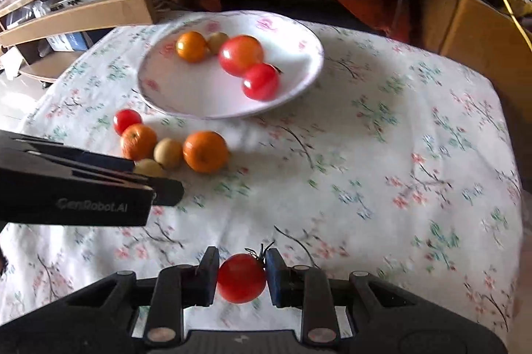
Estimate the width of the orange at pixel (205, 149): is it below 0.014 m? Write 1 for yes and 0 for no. 0
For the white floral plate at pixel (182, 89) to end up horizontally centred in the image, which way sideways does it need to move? Right
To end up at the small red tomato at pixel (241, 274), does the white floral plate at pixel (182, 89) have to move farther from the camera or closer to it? Closer
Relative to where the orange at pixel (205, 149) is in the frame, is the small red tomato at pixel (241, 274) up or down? Down
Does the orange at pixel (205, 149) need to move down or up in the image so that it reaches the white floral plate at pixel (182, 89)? Up
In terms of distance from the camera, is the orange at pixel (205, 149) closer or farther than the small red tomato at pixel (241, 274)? Farther
